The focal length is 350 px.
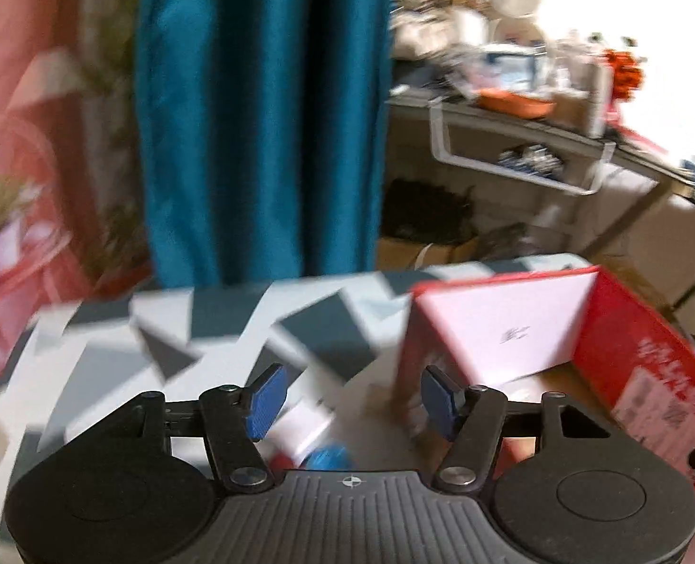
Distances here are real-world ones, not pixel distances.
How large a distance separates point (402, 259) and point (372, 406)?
0.622 metres

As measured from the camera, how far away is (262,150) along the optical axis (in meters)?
0.383

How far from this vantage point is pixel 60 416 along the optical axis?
0.250 meters

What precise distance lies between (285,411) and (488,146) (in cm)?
62.8

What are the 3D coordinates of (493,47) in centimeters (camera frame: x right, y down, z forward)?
(35.2, -57.6, 67.8)

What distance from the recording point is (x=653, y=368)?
0.747 feet

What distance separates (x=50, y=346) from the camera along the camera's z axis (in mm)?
329

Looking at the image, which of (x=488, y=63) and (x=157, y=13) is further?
(x=488, y=63)

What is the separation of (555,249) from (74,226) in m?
1.531

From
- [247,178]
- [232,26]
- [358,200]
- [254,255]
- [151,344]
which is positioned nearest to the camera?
[232,26]

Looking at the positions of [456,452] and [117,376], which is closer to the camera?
[456,452]

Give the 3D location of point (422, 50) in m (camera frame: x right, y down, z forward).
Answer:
(0.143, -0.451, 0.575)

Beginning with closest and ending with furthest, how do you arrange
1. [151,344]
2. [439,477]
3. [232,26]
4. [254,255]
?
[439,477] → [232,26] → [151,344] → [254,255]

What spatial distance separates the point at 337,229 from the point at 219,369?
0.270 metres

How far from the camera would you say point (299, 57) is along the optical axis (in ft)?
1.165

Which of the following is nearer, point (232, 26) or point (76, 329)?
point (232, 26)

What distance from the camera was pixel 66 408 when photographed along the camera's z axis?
0.261 metres

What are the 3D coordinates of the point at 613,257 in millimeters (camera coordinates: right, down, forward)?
(963, -93, 1028)

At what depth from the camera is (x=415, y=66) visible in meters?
0.639

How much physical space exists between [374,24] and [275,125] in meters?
0.207

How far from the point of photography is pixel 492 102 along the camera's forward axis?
1.803 feet

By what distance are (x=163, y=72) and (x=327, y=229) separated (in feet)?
1.030

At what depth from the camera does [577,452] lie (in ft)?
0.190
